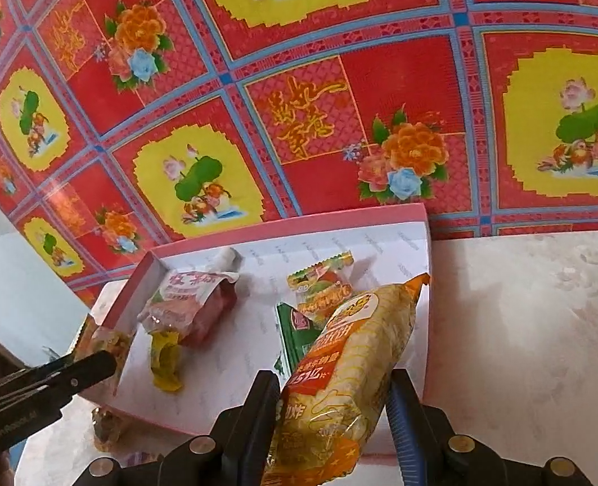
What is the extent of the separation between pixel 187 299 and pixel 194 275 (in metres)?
0.029

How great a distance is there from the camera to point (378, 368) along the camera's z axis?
10.4 cm

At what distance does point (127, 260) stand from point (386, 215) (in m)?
0.306

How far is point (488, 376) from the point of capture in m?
0.157

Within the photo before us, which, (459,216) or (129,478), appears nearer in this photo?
(129,478)

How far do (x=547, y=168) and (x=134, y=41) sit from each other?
300 millimetres

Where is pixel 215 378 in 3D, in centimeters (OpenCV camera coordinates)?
(-6.1, 9.5, 22.8)

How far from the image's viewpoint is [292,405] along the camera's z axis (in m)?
0.102

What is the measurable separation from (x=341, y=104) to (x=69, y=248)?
0.394 meters

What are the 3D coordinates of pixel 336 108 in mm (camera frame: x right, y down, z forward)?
(22, -87, 211)

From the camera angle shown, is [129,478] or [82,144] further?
[82,144]

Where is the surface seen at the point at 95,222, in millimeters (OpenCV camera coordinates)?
(-231, -30, 344)

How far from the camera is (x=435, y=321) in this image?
0.651ft

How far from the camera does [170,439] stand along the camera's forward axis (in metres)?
0.202

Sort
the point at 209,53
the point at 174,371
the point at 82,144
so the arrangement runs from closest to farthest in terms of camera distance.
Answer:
1. the point at 209,53
2. the point at 174,371
3. the point at 82,144

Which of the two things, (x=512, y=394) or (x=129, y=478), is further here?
(x=512, y=394)

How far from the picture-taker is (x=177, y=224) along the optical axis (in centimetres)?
32.1

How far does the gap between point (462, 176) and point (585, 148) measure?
93 millimetres

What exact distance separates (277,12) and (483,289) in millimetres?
216

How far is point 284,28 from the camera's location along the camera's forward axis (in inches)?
7.11

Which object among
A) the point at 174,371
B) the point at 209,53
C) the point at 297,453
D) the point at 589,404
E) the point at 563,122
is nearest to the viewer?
the point at 297,453

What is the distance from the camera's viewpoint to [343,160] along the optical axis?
9.29 inches

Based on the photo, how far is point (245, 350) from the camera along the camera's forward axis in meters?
0.238
